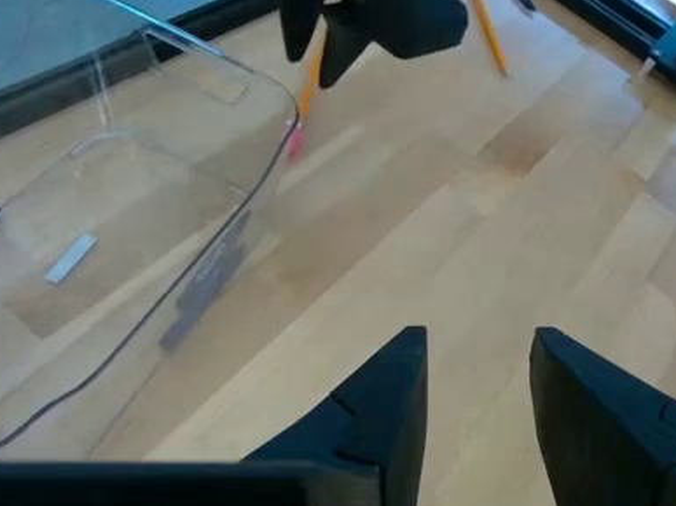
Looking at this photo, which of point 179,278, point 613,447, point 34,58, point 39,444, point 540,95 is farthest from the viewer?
point 540,95

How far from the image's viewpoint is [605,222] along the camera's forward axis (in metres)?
0.485

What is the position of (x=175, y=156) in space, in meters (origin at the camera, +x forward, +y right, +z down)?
(0.450, -0.119, -0.073)

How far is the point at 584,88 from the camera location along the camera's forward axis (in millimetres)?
588

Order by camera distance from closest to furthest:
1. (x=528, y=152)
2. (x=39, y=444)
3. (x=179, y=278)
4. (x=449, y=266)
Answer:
(x=39, y=444) → (x=179, y=278) → (x=449, y=266) → (x=528, y=152)

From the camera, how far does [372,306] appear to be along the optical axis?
1.324 ft

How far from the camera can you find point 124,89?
1.569 feet

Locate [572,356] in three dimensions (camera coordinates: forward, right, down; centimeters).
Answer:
(8.7, 3.8, 1.7)

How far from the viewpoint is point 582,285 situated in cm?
44.2

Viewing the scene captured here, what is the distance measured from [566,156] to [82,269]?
0.418 meters

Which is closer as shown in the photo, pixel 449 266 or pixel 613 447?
pixel 613 447

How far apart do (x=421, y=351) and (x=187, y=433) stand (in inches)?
10.94

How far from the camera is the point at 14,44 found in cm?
168.9

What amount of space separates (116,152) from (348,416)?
1.366 ft

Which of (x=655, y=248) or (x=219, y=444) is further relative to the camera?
(x=655, y=248)

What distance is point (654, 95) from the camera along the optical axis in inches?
23.88

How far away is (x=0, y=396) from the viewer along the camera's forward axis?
339 mm

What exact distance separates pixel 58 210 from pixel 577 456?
0.402 metres

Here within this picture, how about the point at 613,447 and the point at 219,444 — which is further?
the point at 219,444

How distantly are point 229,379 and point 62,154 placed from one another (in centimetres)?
20.9

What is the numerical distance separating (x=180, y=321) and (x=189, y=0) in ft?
1.024

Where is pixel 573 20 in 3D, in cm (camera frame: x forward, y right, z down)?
(65.9, 28.8, -28.6)

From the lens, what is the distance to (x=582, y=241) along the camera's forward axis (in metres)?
0.467
